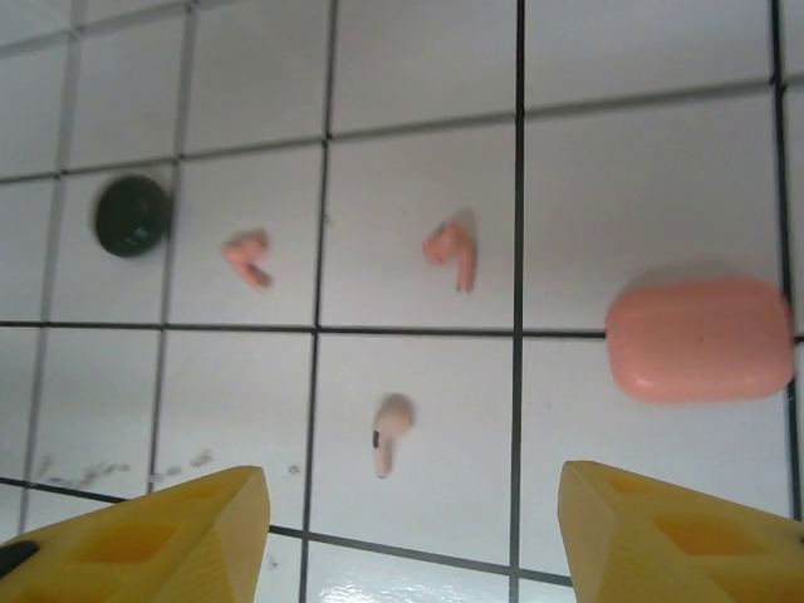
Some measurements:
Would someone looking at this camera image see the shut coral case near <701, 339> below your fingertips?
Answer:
No.
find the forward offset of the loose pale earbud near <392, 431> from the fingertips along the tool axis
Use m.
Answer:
0.112 meters more.
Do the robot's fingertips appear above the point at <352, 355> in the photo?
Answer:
No.
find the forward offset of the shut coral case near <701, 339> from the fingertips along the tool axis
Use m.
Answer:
0.084 meters more.
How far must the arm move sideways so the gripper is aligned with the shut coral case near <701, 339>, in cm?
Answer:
10.4 centimeters right, roughly.
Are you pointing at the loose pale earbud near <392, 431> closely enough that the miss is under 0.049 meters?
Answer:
No
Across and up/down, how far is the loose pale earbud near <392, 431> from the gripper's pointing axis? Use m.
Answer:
Shift 0.007 meters left and 0.082 meters down.
